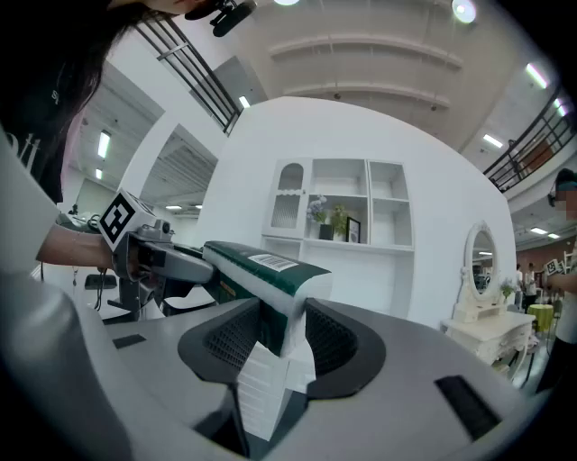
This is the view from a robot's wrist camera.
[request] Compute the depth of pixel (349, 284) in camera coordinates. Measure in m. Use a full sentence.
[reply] Along the camera's viewing axis, pixel (349, 284) is 0.91 meters out.
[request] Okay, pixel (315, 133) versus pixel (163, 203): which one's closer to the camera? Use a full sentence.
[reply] Between pixel (315, 133) and pixel (163, 203), the one that comes first in depth is pixel (315, 133).
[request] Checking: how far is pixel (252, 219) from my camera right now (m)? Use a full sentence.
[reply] The estimated depth of pixel (252, 219) from the camera is 1.30 meters.
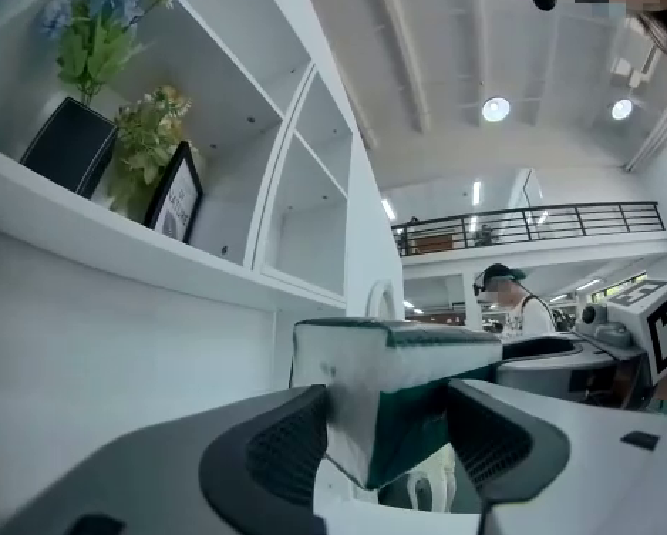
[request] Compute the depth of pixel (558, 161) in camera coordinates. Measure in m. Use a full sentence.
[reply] Along the camera's viewing axis, pixel (558, 161) is 3.09 meters out.
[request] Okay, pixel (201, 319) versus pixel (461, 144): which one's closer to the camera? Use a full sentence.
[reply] Between pixel (201, 319) and pixel (461, 144), the one that comes first in depth is pixel (201, 319).
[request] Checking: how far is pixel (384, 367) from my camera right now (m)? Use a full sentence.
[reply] The estimated depth of pixel (384, 367) from the camera is 0.07 meters.
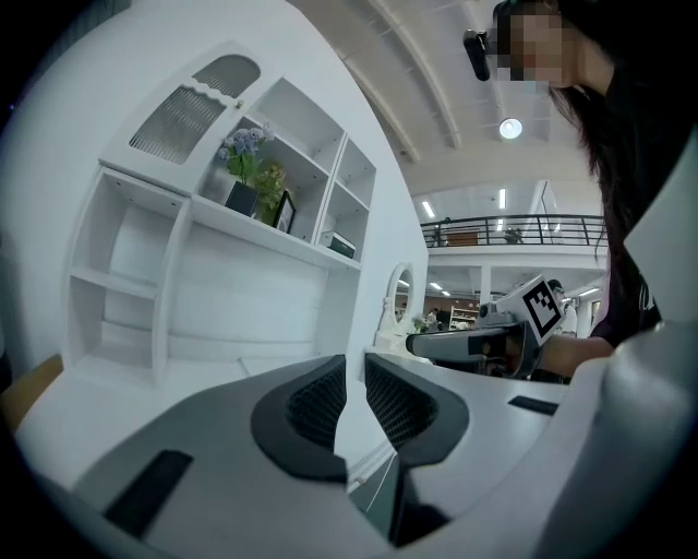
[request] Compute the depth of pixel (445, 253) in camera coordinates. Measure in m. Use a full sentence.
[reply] Along the camera's viewing axis, pixel (445, 253) is 3.88 meters out.
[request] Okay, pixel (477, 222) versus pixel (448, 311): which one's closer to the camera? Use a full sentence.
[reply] Between pixel (477, 222) and pixel (448, 311), the one that comes first in depth is pixel (477, 222).
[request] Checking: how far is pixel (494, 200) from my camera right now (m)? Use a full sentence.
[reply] The estimated depth of pixel (494, 200) from the camera is 4.23 meters.
